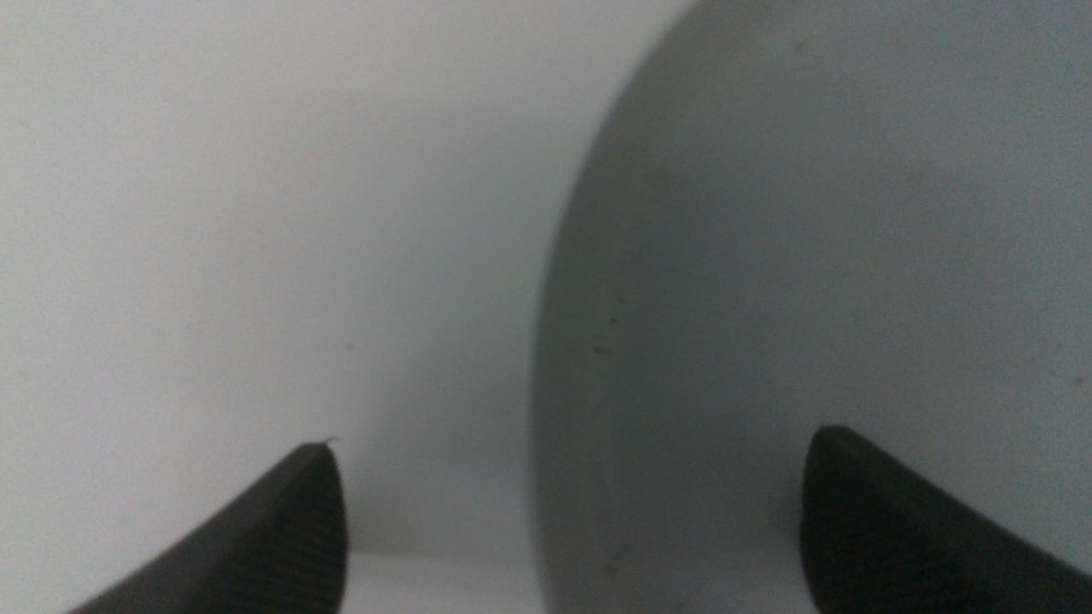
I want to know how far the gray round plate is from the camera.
approximately 14 centimetres
